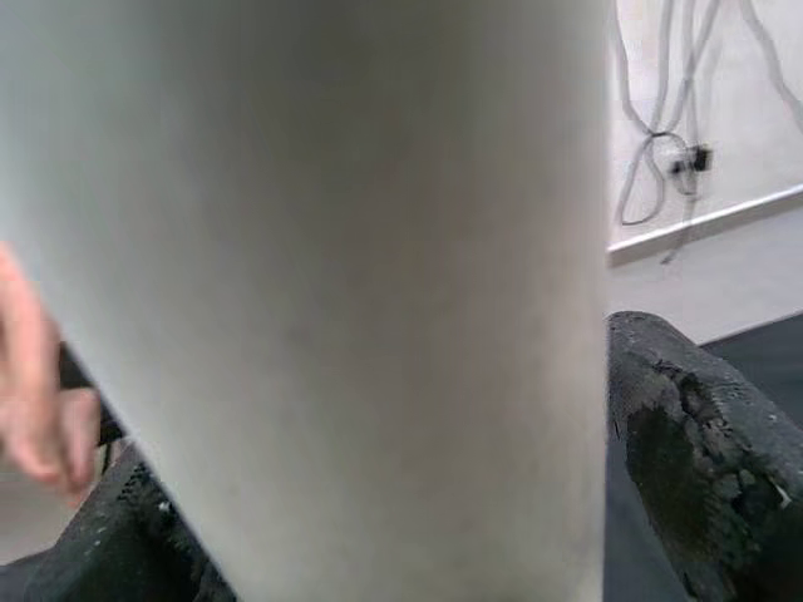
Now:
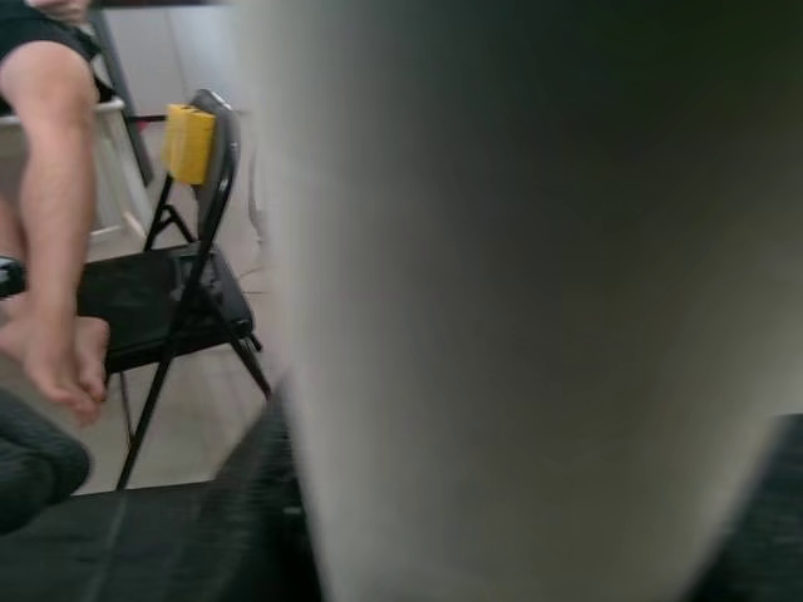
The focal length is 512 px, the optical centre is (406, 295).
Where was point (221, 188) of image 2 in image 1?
hidden
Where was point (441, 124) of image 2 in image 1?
out of view
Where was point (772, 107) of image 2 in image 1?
out of view
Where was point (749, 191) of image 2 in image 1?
out of view
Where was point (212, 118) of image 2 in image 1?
hidden
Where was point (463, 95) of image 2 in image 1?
out of view
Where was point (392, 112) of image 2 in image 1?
out of view
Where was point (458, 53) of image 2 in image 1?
out of view
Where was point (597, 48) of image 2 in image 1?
out of view
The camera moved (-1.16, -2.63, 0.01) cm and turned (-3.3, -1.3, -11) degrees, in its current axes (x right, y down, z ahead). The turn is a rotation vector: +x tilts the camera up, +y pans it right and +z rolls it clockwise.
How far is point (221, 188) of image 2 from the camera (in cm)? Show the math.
Match in image 1: hidden, so can't triangulate
Depth ≈ 74.7 cm
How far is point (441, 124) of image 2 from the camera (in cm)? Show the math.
Match in image 1: out of view, so can't triangulate
Depth ≈ 4.5 cm
